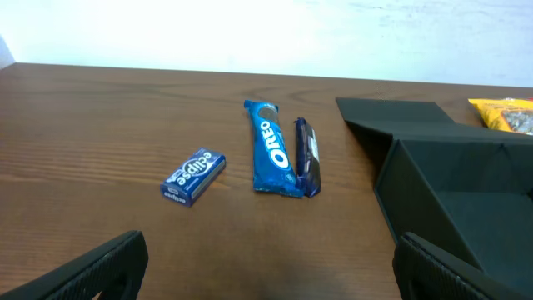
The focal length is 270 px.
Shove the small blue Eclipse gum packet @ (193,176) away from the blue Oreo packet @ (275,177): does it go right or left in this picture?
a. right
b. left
b. left
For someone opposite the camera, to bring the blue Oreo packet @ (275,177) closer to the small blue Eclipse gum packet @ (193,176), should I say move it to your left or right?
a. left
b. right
b. right
